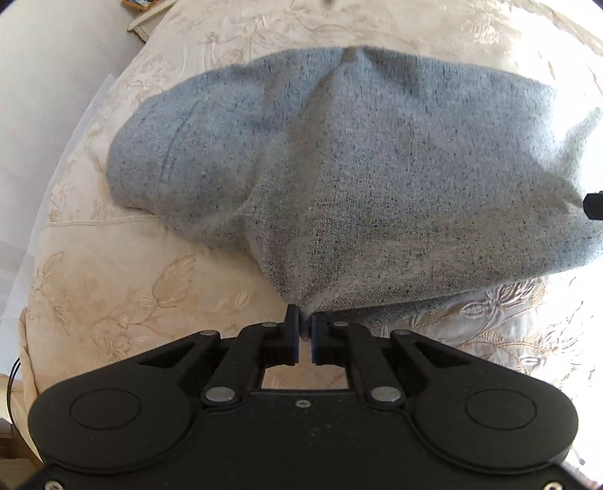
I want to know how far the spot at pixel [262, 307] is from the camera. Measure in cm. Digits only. 19.1
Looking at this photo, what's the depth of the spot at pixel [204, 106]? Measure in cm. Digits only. 23.7
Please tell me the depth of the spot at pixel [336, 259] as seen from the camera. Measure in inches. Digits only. 6.8
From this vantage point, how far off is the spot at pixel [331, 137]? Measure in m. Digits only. 0.195
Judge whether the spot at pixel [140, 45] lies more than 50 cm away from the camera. Yes
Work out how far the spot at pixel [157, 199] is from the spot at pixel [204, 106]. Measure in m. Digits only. 0.102
